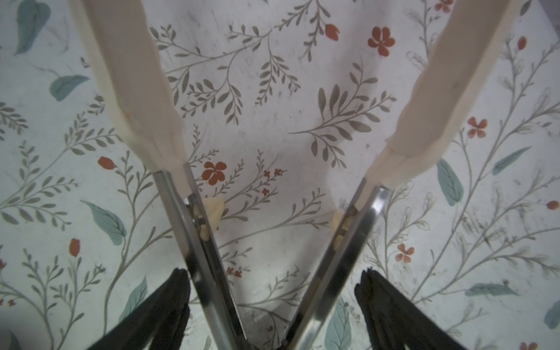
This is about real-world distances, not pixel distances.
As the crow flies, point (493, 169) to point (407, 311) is 5 inches.
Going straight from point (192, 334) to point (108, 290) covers 2 inches.
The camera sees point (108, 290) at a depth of 5 inches.
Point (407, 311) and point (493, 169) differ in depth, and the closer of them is point (407, 311).
